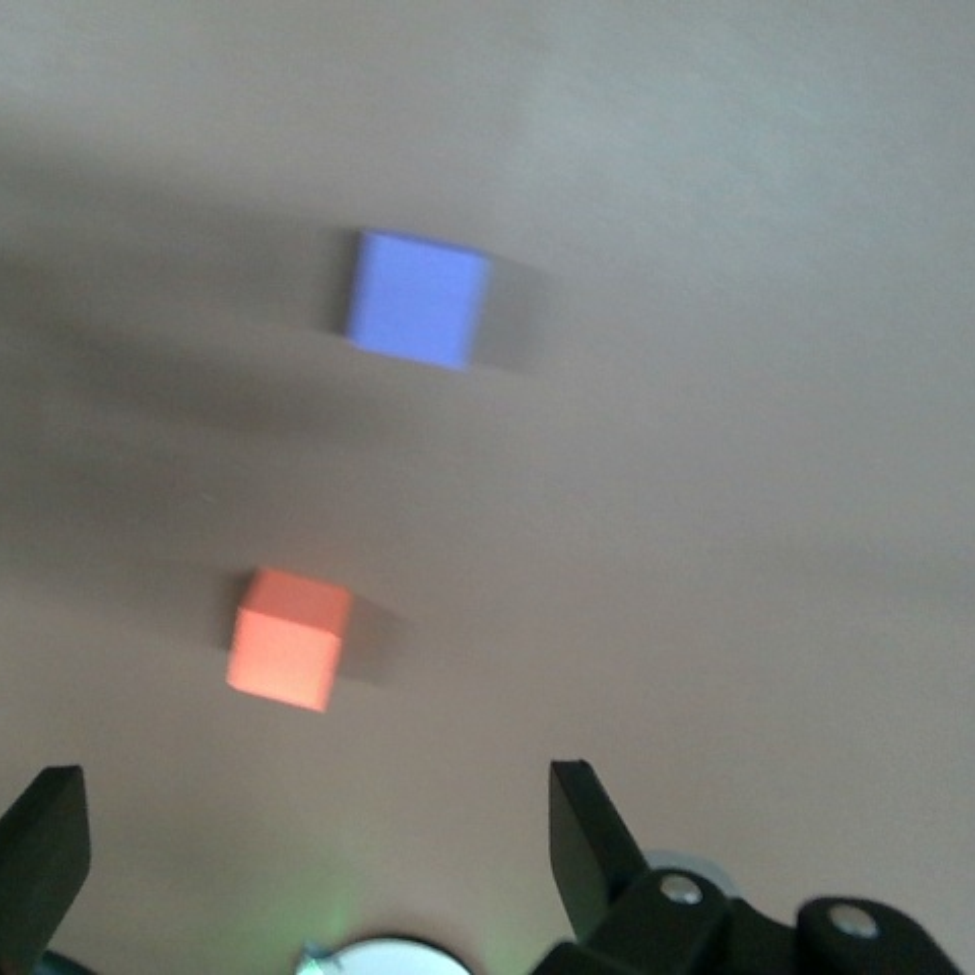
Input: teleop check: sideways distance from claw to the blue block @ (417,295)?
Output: right by 1.5 in
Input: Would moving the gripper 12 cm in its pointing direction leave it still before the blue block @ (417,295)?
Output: yes
